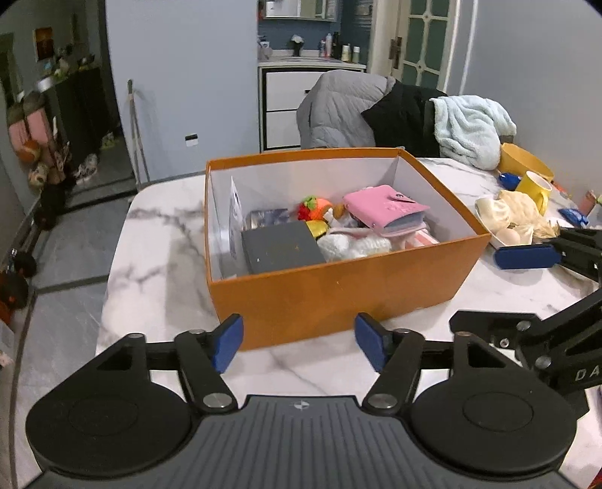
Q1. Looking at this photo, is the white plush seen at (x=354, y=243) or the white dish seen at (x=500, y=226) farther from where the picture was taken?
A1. white dish

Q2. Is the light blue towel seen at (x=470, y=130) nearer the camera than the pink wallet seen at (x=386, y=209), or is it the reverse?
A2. pink wallet

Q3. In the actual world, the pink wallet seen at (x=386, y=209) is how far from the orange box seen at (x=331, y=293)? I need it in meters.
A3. 0.130

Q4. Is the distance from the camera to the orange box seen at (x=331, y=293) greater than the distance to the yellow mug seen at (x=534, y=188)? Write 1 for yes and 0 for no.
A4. 0

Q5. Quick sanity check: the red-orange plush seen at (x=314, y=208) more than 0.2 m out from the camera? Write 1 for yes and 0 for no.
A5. 1

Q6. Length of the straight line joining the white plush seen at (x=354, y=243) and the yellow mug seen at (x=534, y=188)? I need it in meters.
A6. 0.499

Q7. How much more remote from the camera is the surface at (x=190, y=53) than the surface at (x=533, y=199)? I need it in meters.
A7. 0.800

